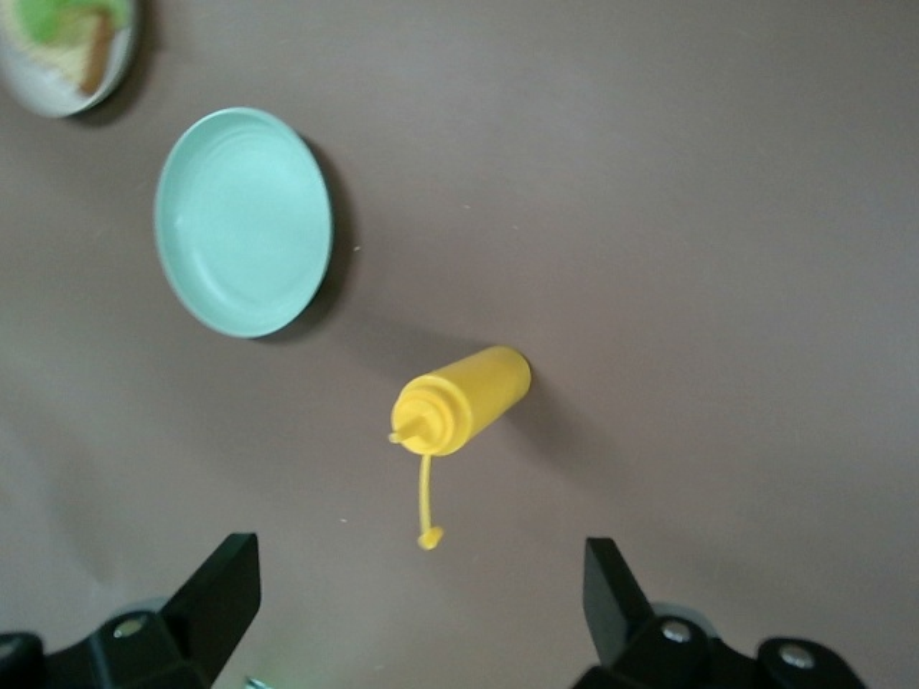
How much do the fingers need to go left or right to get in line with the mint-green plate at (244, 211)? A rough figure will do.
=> 19 cm to the left.
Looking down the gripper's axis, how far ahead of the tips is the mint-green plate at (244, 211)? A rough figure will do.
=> 36 cm.
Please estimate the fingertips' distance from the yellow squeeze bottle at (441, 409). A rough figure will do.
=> 15 cm.
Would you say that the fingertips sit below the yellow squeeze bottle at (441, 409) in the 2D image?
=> Yes.
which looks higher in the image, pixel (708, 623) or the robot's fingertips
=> The robot's fingertips.
